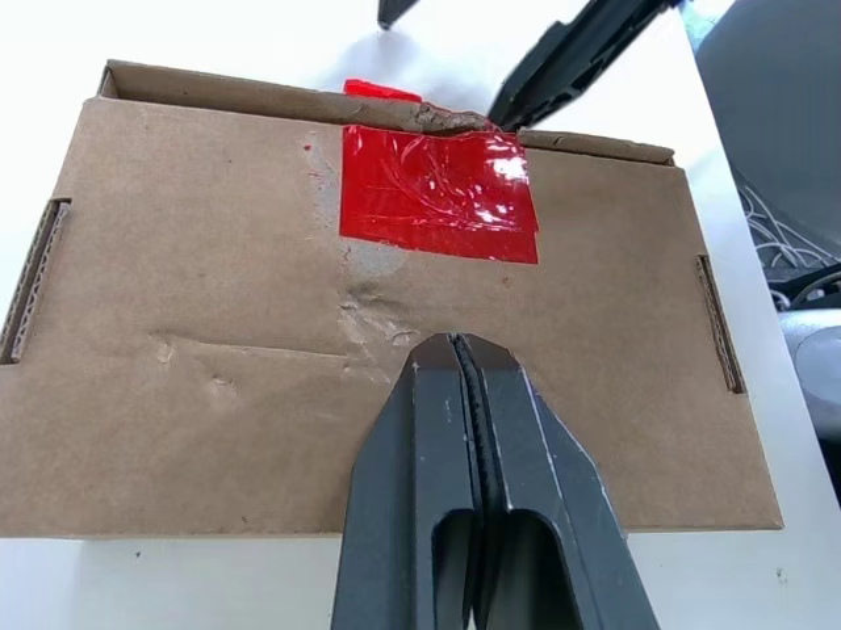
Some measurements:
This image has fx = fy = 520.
Width-wise, the red tape comes in at 4.6 cm.
Looking through the camera, the box is about 10.5 cm away.
From where the picture was taken, the red tape is about 12.3 cm away.
